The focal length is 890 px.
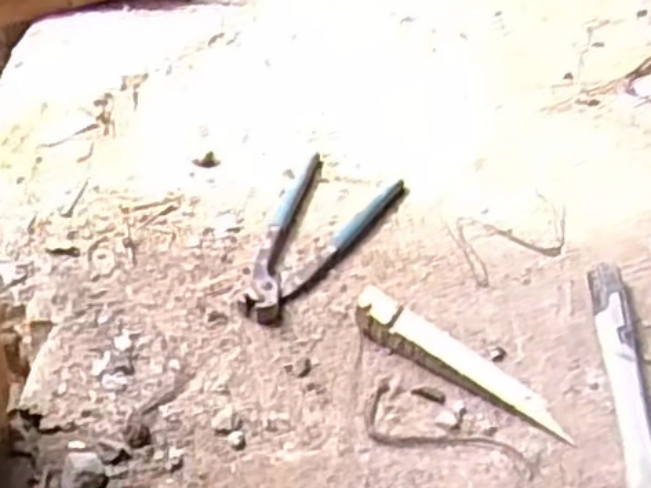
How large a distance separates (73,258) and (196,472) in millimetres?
263

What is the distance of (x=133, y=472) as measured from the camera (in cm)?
68.6

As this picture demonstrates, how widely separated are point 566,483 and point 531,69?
1.836ft

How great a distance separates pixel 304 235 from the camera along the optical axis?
2.858 feet

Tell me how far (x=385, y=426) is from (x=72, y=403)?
0.256 metres

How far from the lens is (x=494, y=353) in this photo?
0.776 metres

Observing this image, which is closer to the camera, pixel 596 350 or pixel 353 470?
pixel 353 470

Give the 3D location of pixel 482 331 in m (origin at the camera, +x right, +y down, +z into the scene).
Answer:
(0.139, 0.078, 0.796)

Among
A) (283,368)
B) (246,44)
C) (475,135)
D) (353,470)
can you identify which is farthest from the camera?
(246,44)

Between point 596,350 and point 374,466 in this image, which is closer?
point 374,466

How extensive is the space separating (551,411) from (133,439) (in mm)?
339

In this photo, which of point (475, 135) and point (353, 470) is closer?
point (353, 470)

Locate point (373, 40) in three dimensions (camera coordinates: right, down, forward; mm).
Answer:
(60, -257, 1131)

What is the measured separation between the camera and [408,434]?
0.715 metres

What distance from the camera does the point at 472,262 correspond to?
856 millimetres

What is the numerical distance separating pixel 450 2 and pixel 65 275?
2.138 feet

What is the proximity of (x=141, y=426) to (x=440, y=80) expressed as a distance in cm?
57.1

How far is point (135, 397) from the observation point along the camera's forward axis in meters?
0.734

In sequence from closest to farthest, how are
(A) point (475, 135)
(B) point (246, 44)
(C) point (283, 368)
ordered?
(C) point (283, 368)
(A) point (475, 135)
(B) point (246, 44)

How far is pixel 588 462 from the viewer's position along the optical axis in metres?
0.708

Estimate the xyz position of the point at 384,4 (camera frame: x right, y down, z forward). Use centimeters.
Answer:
(7.8, -31.7, 118.7)

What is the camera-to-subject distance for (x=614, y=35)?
1.140 metres

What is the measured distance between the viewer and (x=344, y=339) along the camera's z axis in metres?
0.785
